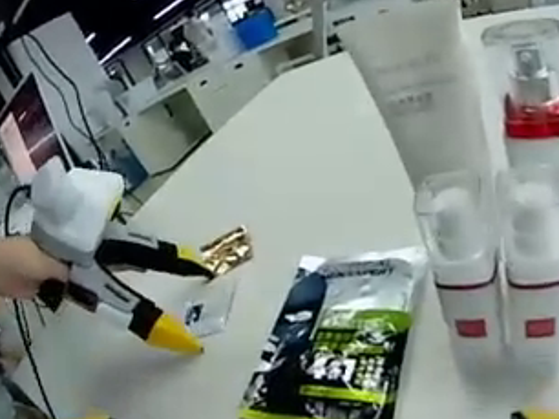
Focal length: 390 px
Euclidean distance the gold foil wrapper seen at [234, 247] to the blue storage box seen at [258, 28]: 2.826 m.
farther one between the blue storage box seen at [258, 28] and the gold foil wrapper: The blue storage box.
